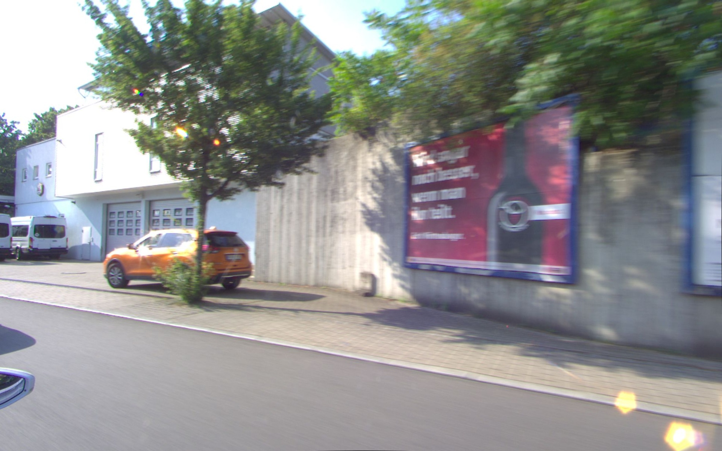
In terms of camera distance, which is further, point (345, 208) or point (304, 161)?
point (345, 208)

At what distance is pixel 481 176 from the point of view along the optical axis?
6.90 m

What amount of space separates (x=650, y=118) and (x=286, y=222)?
9.70 metres

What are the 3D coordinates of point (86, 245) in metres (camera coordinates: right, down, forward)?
(-17.95, 0.85, 24.12)

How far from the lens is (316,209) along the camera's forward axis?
454 inches

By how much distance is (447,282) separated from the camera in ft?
24.7

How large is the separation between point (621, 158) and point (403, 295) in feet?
16.2

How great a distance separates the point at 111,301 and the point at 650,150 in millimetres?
10232

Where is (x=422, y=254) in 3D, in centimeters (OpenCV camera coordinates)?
(133, 46, 805)

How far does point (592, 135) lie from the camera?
5.49 meters

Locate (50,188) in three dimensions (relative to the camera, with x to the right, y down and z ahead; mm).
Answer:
(-23367, -3145, 27713)

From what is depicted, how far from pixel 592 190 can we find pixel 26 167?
40.0m

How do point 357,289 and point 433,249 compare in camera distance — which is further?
point 357,289

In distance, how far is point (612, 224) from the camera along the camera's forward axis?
5.17 m

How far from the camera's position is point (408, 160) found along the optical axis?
8.47m

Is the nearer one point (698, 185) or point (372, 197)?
point (698, 185)

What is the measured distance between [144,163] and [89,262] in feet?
22.7

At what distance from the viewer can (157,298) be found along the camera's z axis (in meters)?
8.44

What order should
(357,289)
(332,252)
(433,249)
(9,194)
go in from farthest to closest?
(9,194) > (332,252) > (357,289) > (433,249)

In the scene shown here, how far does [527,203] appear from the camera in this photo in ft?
20.1

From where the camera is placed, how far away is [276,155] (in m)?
7.74

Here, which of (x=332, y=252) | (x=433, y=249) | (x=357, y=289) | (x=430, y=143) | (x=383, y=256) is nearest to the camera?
(x=430, y=143)

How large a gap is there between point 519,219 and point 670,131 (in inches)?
87.9
